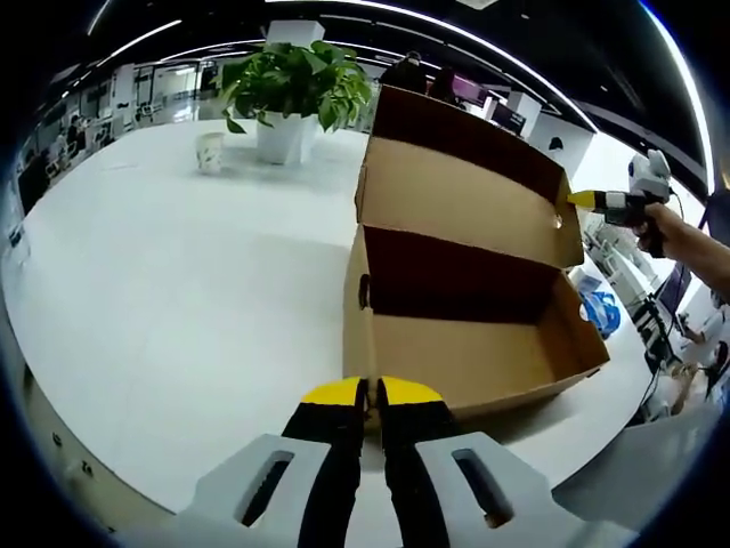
Input: Is a paper cup in the frame?
Output: yep
Input: Which of the spot at (248, 194) and the spot at (379, 250) is at the greater distance from the camera?
Output: the spot at (248, 194)
